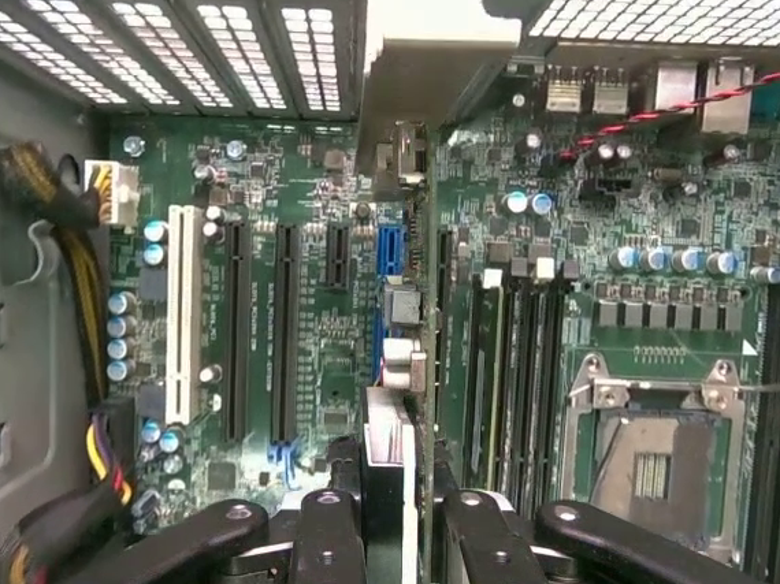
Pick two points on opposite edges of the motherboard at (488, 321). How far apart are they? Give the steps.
True size ≈ 27.1 cm
Opposite edges: (110, 304), (763, 335)
Apparent size = sqrt((763 - 110)^2 + (335 - 304)^2) = 654 px
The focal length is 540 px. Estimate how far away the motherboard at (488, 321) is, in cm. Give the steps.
Depth = focal length * true size / apparent size = 540 * 27.1 / 654 = 22.4 cm
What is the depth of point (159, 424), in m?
0.223
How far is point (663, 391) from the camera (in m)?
0.224
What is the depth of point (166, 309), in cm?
22.3
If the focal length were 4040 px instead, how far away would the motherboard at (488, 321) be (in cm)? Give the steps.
Depth = focal length * true size / apparent size = 4040 * 27.1 / 654 = 167.4 cm
